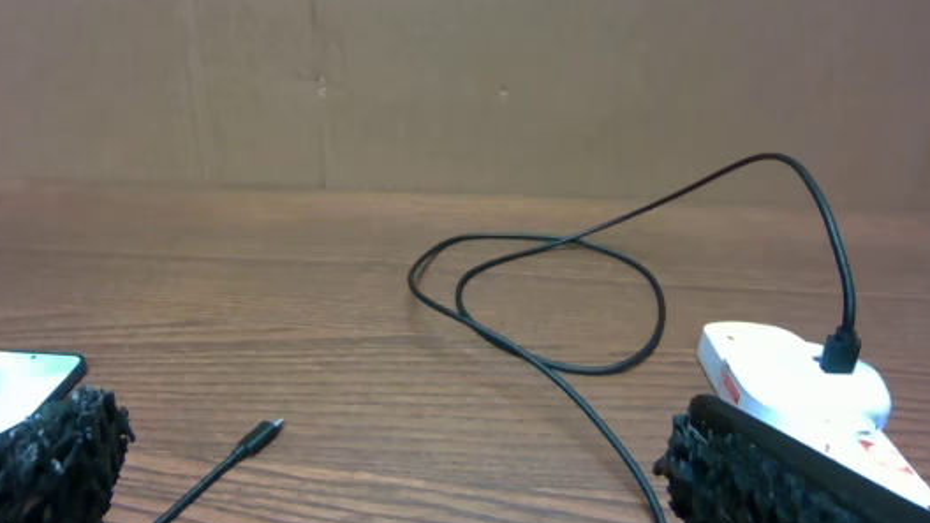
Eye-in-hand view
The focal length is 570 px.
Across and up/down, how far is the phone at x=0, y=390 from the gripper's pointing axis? Left: 26.0 cm and down: 18.2 cm.
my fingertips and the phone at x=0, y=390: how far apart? 37.9 cm.
